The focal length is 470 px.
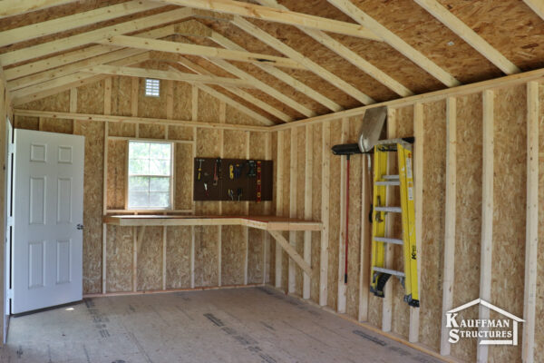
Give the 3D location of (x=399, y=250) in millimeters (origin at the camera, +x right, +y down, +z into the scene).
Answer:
(1455, 792, 5352)

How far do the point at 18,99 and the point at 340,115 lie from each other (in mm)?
4490

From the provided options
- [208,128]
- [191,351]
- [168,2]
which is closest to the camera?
[168,2]

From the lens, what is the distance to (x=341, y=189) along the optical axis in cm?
633

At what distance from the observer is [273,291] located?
7883 millimetres

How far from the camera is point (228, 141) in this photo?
8.13 meters

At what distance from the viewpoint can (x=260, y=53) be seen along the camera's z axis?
5.89 metres

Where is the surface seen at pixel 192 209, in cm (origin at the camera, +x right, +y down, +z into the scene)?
(-133, 46, 784)

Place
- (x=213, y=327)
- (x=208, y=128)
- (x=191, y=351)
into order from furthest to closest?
1. (x=208, y=128)
2. (x=213, y=327)
3. (x=191, y=351)

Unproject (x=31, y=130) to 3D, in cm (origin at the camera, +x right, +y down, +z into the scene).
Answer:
(-335, -71, 652)

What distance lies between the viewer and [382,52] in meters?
4.84

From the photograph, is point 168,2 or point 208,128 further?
point 208,128

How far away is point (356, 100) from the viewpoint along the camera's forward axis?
240 inches

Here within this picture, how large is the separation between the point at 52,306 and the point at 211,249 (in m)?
2.59

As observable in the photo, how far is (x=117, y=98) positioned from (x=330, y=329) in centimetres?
478

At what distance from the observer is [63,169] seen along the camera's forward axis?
6.59m

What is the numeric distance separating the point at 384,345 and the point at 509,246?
5.75 feet

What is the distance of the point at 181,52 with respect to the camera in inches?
204

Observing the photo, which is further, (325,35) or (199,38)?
(199,38)

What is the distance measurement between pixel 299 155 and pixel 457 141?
10.3 feet

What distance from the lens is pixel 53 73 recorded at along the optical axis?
5.92 meters

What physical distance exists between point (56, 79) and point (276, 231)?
148 inches

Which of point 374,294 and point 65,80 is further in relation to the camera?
point 65,80
